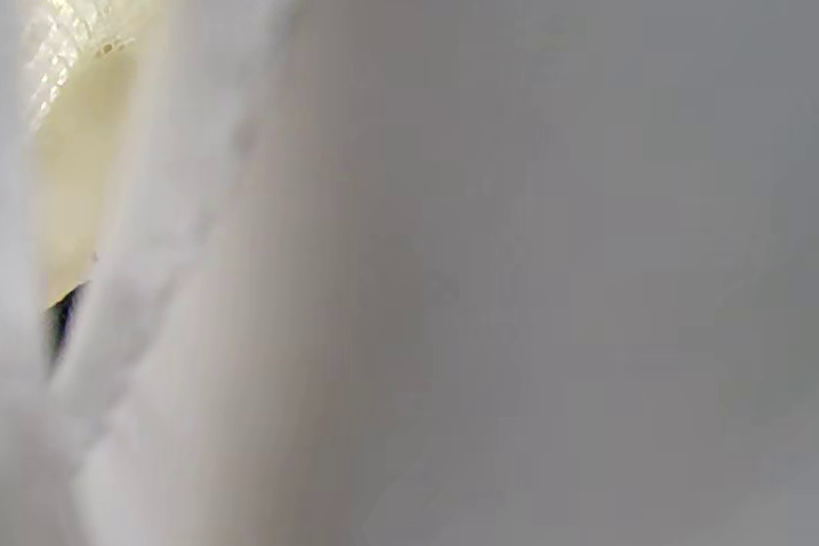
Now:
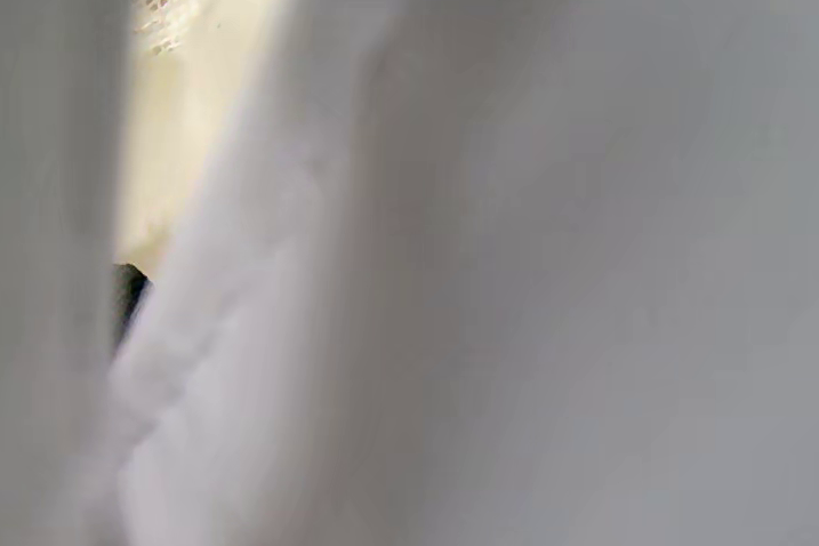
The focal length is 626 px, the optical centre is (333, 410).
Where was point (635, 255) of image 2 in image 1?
out of view
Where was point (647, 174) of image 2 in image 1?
out of view
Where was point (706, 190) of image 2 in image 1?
out of view
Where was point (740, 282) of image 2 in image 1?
out of view
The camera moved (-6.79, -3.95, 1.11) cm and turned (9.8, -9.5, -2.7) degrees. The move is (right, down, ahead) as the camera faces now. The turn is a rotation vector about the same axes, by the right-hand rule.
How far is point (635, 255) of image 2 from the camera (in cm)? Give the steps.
Same point in image 1: out of view, so can't triangulate
Depth ≈ 11.5 cm
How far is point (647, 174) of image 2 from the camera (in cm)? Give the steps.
Same point in image 1: out of view, so can't triangulate
Depth ≈ 11.5 cm
